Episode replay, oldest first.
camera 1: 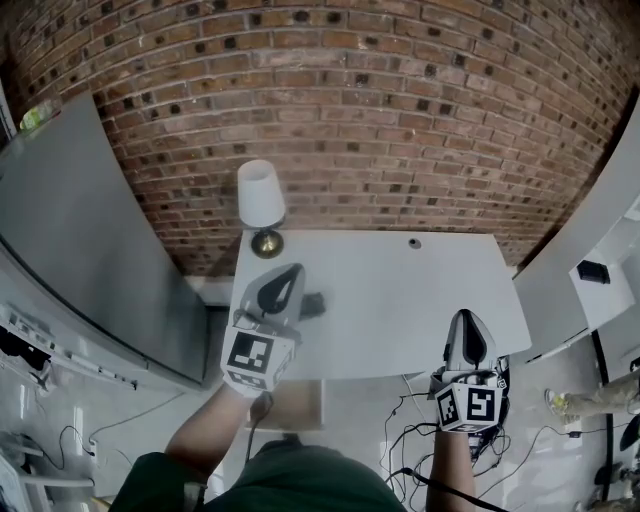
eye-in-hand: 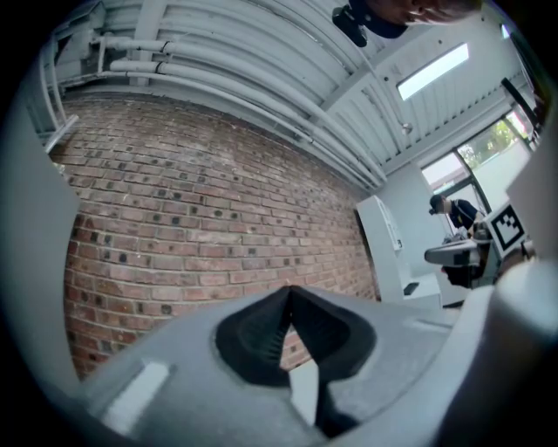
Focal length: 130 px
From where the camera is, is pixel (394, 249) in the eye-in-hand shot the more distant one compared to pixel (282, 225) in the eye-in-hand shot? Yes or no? yes
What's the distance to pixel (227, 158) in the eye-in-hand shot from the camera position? Around 73.0 cm.
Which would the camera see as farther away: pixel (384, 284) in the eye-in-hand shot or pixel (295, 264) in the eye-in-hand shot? Pixel (384, 284) in the eye-in-hand shot is the farther one.
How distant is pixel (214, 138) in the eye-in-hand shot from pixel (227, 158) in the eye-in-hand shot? My estimate is 19.4 cm.
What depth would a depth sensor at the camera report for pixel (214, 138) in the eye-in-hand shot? Somewhere near 72.1 cm.
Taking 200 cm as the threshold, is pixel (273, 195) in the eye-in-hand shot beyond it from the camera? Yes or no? no
